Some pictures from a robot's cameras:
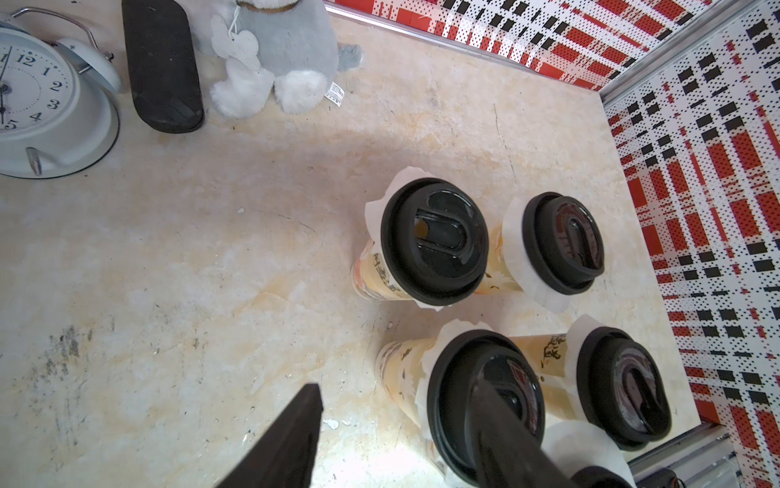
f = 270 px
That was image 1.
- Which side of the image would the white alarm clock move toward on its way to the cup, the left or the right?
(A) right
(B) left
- A
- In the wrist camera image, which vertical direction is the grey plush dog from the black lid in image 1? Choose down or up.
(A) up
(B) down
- A
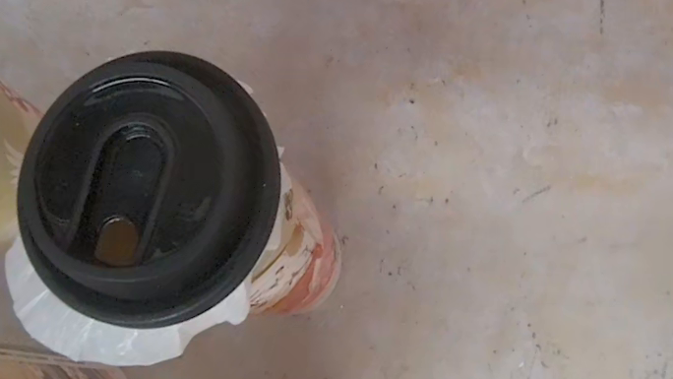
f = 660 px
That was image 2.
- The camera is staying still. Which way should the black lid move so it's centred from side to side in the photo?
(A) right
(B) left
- A
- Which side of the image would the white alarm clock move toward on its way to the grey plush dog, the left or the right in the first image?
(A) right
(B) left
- A
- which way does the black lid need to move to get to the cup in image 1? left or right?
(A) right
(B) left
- A
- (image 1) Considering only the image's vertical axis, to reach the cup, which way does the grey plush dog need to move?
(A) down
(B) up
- A
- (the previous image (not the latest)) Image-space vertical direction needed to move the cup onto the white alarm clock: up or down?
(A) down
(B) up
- B
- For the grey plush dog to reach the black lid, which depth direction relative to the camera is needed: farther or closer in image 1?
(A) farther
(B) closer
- B
